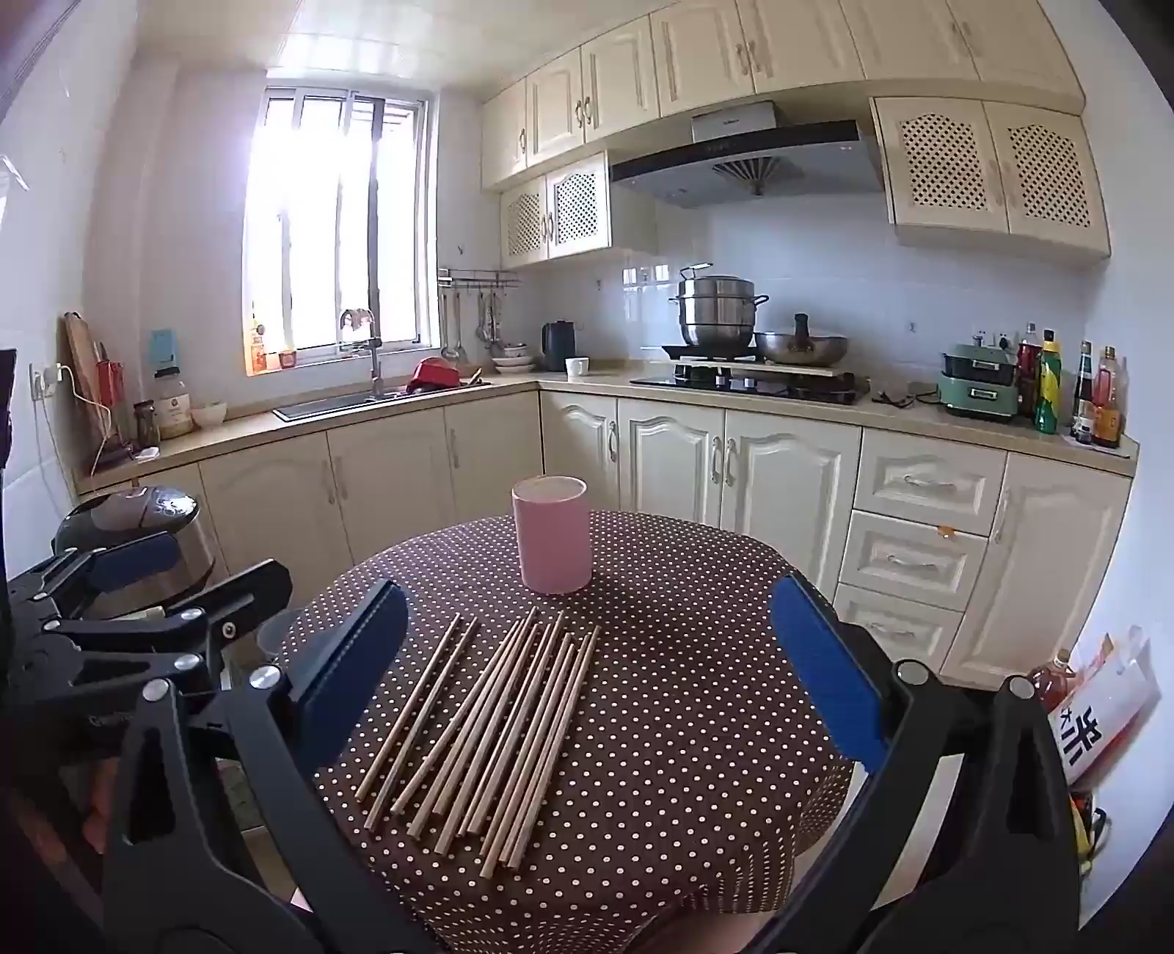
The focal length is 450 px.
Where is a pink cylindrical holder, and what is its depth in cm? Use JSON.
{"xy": [552, 514], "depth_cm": 45.8}
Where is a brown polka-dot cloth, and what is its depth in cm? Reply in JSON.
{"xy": [698, 770], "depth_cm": 24.5}
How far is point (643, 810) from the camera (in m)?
0.217
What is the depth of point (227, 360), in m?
1.334
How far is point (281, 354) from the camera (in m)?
1.540
